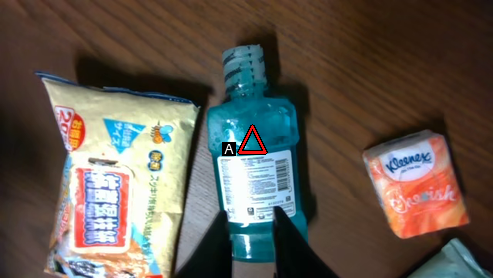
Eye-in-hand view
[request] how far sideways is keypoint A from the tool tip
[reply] 0.2 inches right.
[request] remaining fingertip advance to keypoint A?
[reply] 3.7 inches.
